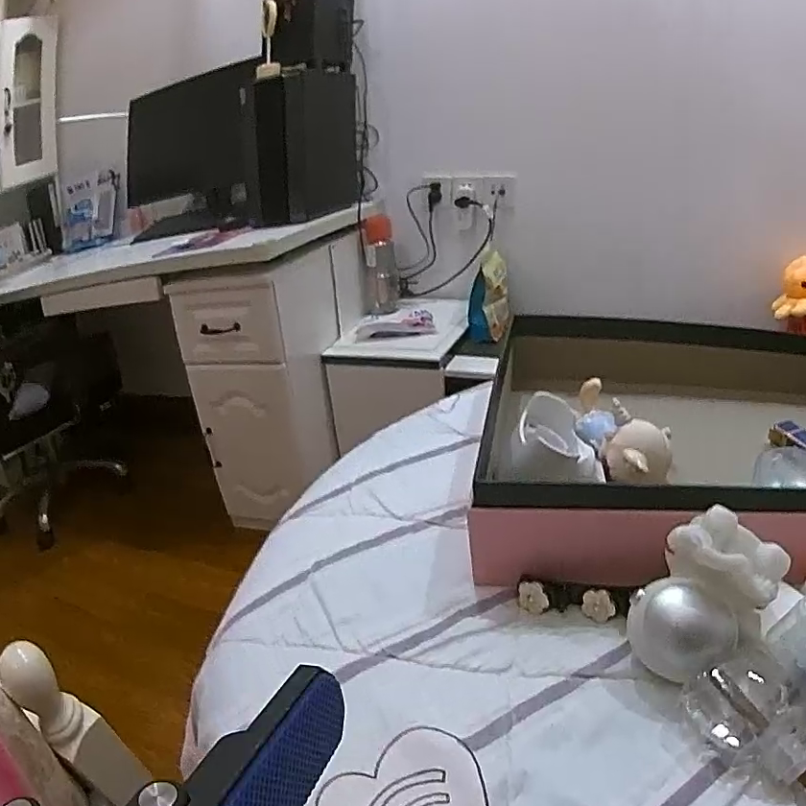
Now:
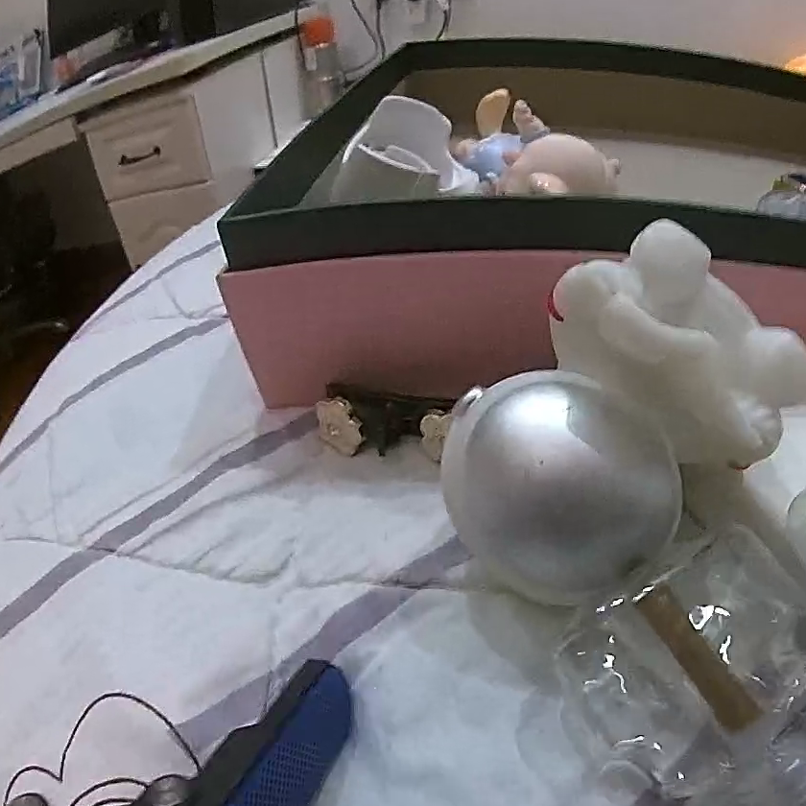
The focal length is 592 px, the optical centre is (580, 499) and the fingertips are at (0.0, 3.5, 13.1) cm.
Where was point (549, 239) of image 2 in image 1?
[652, 506]
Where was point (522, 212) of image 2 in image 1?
[638, 491]
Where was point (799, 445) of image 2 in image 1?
[782, 598]
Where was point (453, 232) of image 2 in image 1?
[598, 499]
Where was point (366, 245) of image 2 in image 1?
[548, 503]
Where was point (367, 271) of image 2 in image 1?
[548, 516]
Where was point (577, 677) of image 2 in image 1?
[690, 712]
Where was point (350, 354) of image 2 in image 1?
[533, 559]
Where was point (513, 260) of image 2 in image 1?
[633, 515]
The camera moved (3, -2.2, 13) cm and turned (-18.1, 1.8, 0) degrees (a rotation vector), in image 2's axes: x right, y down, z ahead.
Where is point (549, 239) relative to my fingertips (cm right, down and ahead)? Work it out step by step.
In image 1: (652, 506)
Lens distortion: significant, but it mostly cancels in the depth
Corrected for the turn = (652, 506) rotated by (18.1, -1.8, 0) degrees = (636, 314)
Parallax in x = 636 - 549 = 87 px
Pixels from centre = 636 - 580 = 56 px
Depth = (focal length × move right - pixels from centre × move ahead) / parallax = (592 × 3 - 56 × 13) / 87 = (1776 - 728) / 87 = 1048 / 87 = 12.0 cm
Right of the camera ≈ -0.7 cm
Down from the camera ≈ -5.7 cm
Offset = (right, down, depth) - fingertips = (-0.7, -5.7, 12.0) - (0.0, 3.5, 13.1) = (-0.7, -9.2, -1.1) cm
Between the fingers? no
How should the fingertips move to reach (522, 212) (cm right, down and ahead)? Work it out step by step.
In image 1: (638, 491)
Lens distortion: significant, but it mostly cancels in the depth
Corrected for the turn = (638, 491) rotated by (18.1, -1.8, 0) degrees = (622, 297)
Parallax in x = 622 - 522 = 100 px
Pixels from centre = 622 - 580 = 42 px
Depth = (focal length × move right - pixels from centre × move ahead) / parallax = (592 × 3 - 42 × 13) / 100 = (1776 - 546) / 100 = 1230 / 100 = 12.3 cm
Right of the camera ≈ -1.3 cm
Down from the camera ≈ -6.5 cm
Offset = (right, down, depth) - fingertips = (-1.3, -6.5, 12.3) - (0.0, 3.5, 13.1) = (-1.3, -10.0, -0.8) cm
Between the fingers? no
